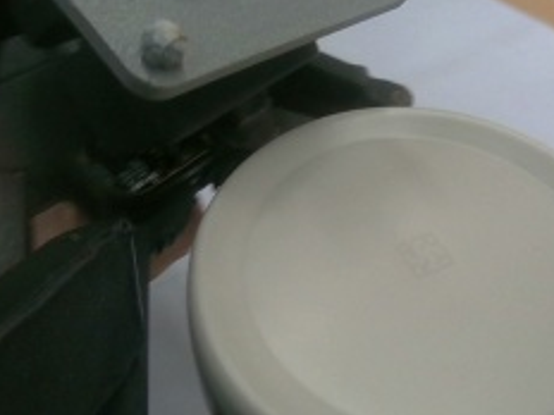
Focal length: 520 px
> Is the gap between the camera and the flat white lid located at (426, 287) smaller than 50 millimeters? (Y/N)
N
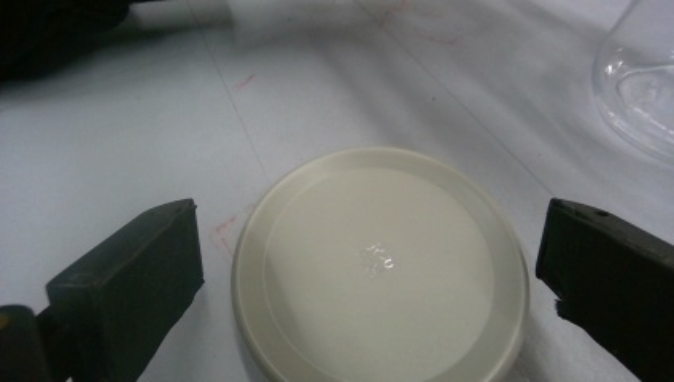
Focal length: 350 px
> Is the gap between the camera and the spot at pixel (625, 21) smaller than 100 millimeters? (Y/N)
N
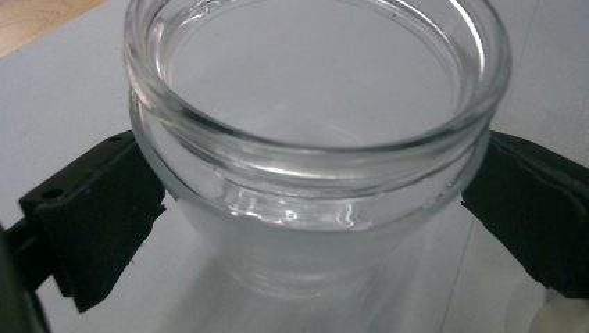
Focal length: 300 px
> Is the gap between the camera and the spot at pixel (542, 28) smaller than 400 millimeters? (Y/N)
Y
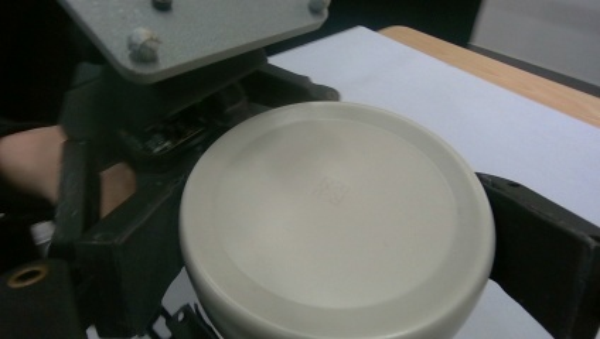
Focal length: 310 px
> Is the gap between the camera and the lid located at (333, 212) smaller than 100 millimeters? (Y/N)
Y
